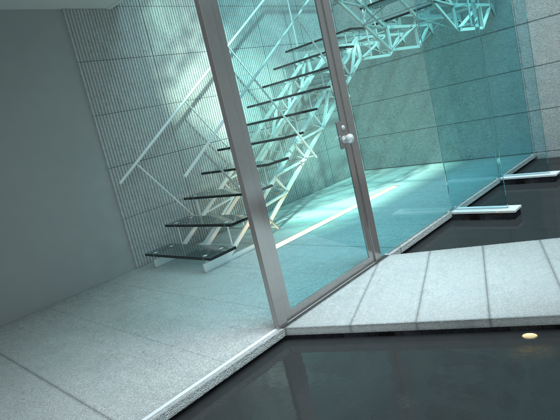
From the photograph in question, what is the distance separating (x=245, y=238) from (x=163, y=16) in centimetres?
200

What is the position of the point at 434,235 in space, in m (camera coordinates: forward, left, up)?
(3.11, -0.99, -0.27)

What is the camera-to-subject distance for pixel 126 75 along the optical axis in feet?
12.6

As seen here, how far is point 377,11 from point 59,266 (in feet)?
8.88

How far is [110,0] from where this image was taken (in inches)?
141

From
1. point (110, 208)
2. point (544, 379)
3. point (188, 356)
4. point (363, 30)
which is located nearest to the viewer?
point (544, 379)

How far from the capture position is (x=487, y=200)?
3.20 meters

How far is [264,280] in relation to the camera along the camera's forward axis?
2.11m

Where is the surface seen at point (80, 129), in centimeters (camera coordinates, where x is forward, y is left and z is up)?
(357, 147, 47)

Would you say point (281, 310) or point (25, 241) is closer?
point (281, 310)

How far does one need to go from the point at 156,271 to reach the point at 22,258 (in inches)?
35.0

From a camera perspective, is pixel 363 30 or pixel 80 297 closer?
pixel 363 30

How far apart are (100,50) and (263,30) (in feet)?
6.68

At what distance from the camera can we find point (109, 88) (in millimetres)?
3726

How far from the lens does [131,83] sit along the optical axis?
387cm

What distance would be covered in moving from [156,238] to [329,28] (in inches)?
89.8

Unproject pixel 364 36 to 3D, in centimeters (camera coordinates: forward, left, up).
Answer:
(274, -48, 89)

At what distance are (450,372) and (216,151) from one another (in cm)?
318

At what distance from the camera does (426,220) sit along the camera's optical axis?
313 cm

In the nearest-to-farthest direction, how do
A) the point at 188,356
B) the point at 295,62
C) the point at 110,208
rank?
1. the point at 188,356
2. the point at 295,62
3. the point at 110,208

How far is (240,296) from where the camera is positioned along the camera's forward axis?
265 centimetres

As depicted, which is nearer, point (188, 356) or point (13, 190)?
point (188, 356)

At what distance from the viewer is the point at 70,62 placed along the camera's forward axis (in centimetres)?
354
